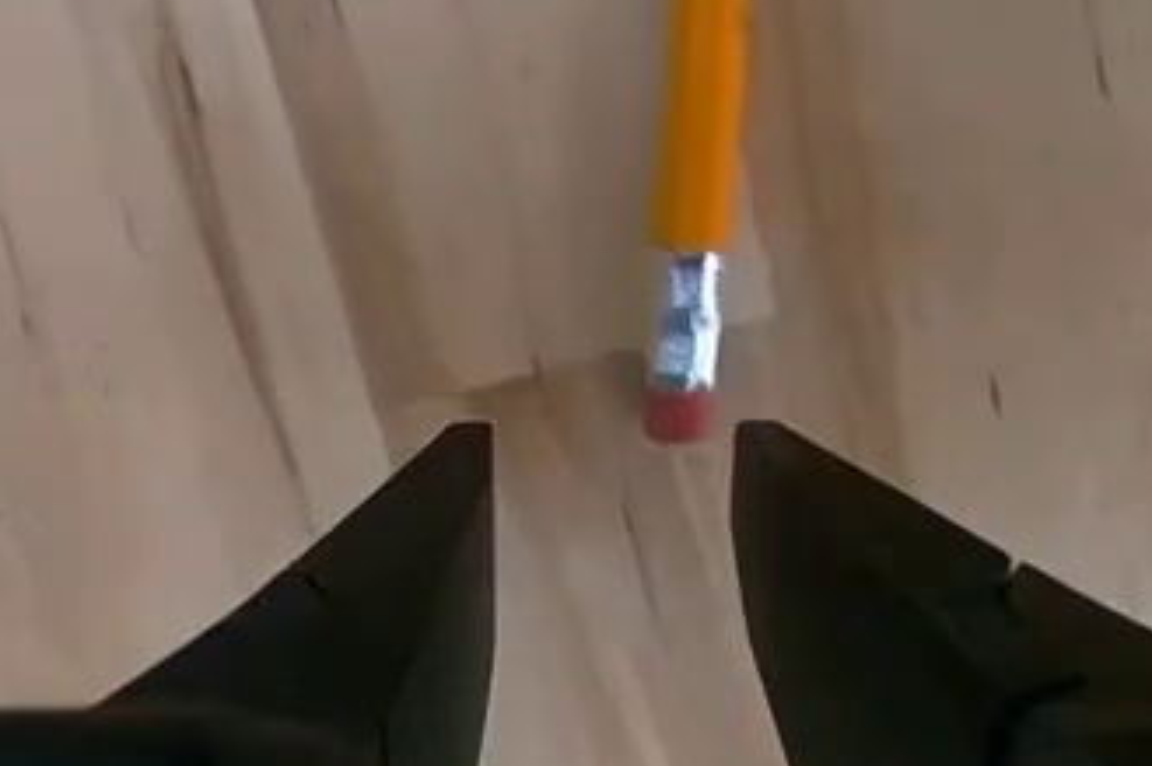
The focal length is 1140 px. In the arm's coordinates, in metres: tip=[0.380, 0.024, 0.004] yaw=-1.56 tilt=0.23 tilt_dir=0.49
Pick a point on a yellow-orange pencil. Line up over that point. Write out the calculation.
Yellow-orange pencil: at (691, 288)
Going straight down, the gripper lands at: (634, 430)
Offset right in the picture ~ 0.005 m
Offset up in the picture ~ 0.015 m
Picture right, in the arm's axes = (cos(yaw), sin(yaw)) = (cos(-1.56), sin(-1.56)) = (0.011, -1.000)
Picture up, in the arm's axes = (-sin(yaw), cos(yaw)) = (1.000, 0.011)
Move = offset right * picture right + offset up * picture up = 0.005 * (0.011, -1.000) + 0.015 * (1.000, 0.011) = (0.015, -0.005) m
New position = tip + move = (0.380, 0.024) + (0.015, -0.005) = (0.395, 0.019) m
Distance to move = sqrt(0.015**2 + (-0.005)**2) = 0.016 m
Lined up to begin with (within 0.02 m)? 0.016 < 0.02, so yes
